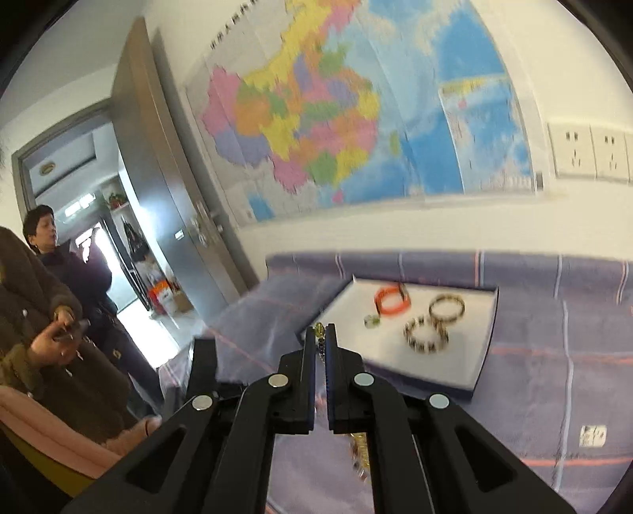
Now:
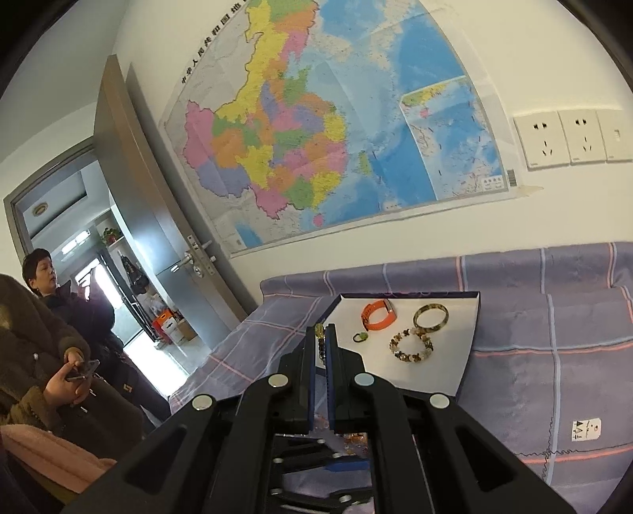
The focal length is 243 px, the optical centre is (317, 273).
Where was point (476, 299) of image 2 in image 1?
[493, 295]
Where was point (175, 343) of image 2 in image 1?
[169, 314]
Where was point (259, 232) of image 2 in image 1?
[273, 205]
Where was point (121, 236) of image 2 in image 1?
[126, 202]
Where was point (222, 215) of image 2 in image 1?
[235, 185]
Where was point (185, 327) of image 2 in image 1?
[181, 299]
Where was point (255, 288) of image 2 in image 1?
[260, 263]
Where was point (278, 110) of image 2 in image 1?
[311, 82]
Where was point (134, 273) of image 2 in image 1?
[135, 240]
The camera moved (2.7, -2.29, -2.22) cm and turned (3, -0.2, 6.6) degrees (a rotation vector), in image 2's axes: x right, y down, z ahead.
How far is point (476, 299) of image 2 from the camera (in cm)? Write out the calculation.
Same point in image 1: (493, 295)
Lens distortion: too large to triangulate
Depth by eye ≈ 32.6 cm
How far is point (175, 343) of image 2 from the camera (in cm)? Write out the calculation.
Same point in image 1: (169, 314)
Lens distortion: too large to triangulate
Depth by eye ≈ 282.7 cm
